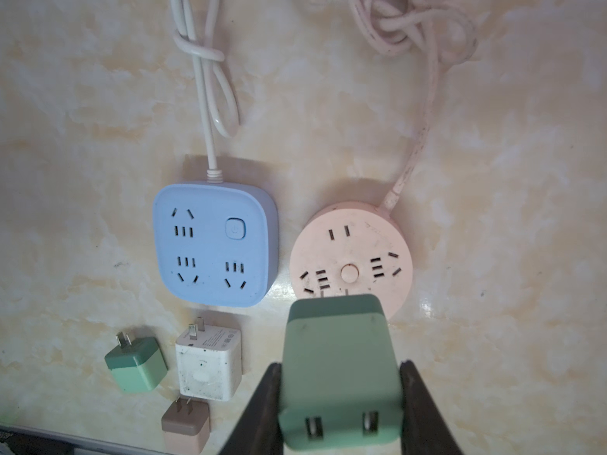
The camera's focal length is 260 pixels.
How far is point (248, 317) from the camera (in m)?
0.264
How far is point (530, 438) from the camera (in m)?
0.271
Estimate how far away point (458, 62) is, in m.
0.173
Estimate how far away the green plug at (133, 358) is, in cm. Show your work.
True size ≈ 6.1 cm
Edges: (123, 333), (147, 390)
Size in pixels = √((147 − 123)² + (390 − 333)²) = 62 px
Depth = focal length × true size / size in pixels = 260 × 6.1 / 62 = 25.6 cm
